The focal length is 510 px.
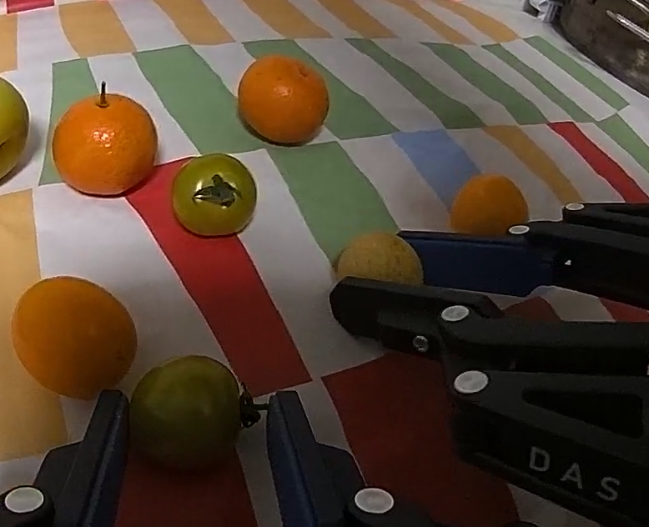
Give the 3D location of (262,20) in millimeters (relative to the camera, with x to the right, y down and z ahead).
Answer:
(-37, -173, 336)

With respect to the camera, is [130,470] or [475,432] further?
[130,470]

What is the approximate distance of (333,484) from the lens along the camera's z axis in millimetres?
87

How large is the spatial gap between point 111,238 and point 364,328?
0.302ft

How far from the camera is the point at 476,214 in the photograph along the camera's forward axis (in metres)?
0.19

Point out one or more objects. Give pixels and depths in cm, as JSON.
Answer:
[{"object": "orange", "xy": [72, 336], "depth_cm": 11.5}, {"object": "green tomato", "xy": [188, 409], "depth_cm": 10.9}]

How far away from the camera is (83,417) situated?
0.12m

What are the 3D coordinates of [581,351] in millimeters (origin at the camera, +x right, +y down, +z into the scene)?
(55, 17, 98)

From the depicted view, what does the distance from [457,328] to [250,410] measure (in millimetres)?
54

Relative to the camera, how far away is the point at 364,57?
323mm

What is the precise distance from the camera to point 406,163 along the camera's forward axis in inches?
9.51

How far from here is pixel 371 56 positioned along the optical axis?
0.33 metres

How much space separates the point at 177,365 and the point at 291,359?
45 millimetres

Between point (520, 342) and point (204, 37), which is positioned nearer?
point (520, 342)

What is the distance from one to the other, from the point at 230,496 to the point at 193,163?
0.11 meters

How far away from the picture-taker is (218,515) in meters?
0.12

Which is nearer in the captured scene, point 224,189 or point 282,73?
point 224,189

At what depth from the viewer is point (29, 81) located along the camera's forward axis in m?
0.23
